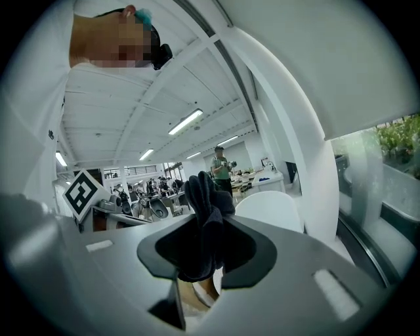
which one is more distant the dark blue cloth seen at (204, 208) or the tub seen at (270, 208)
Tell me briefly.
Answer: That's the tub.
What's the depth to the spot at pixel (246, 85)? No need to be exact. Tell me briefly.
Answer: 1.6 meters from the camera.
Looking at this photo, what's the depth of the spot at pixel (288, 108)? No need to be exact. Tell me briefly.
Answer: It's about 0.4 meters away.
which one closer to camera, the spot at pixel (180, 138) or the spot at pixel (252, 132)? Tell me briefly.
Answer: Should be the spot at pixel (180, 138).
Which is closer to the camera if you compare the spot at pixel (294, 186) and the spot at pixel (164, 115)? Tell me briefly.
Answer: The nearer one is the spot at pixel (294, 186).
Give me the range from the camera to the spot at pixel (160, 94). No need to be exact. Tell me briefly.
Answer: Looks like 1.6 meters.
How distant is the tub seen at (270, 208) from the dark blue cloth seen at (204, 208)? No need to be exact. Tell me briefly.
Answer: Approximately 1.3 meters.
